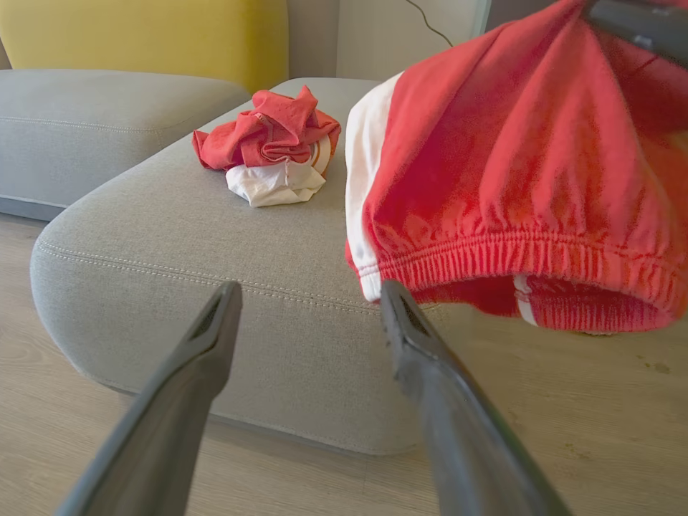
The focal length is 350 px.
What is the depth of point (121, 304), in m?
0.409
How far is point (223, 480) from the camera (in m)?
0.518
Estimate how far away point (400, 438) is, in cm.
42.5
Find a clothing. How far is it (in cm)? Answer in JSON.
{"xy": [271, 147], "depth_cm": 38.5}
